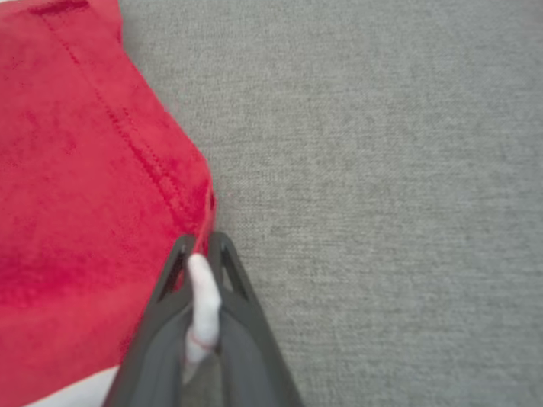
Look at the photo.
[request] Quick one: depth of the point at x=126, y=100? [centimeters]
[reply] 13
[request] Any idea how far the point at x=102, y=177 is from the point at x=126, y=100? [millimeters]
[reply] 32
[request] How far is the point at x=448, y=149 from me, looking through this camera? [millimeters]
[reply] 141
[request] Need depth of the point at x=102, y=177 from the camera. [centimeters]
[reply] 11
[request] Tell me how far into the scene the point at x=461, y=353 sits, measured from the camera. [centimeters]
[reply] 10
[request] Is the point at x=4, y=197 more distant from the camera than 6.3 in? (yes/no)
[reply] No
